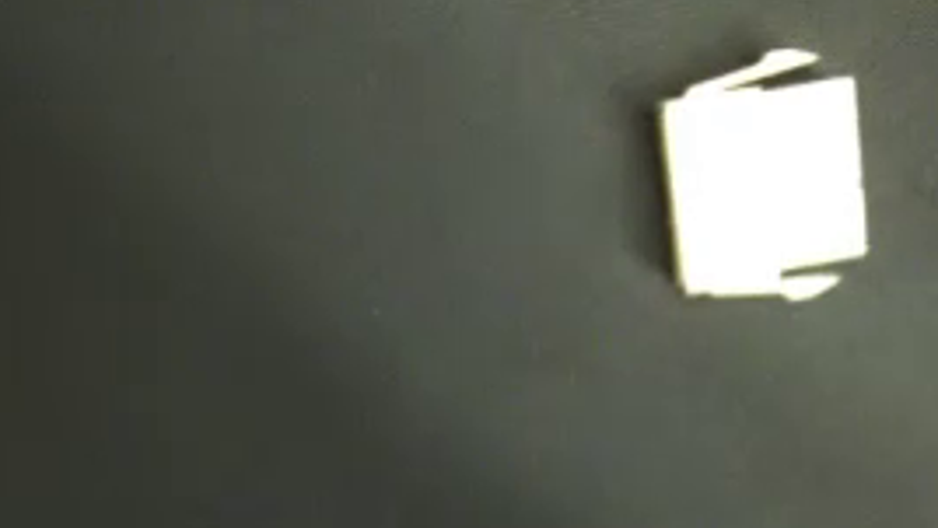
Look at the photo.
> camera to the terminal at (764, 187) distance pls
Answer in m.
Around 0.255 m
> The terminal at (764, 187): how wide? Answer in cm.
Around 2.3 cm
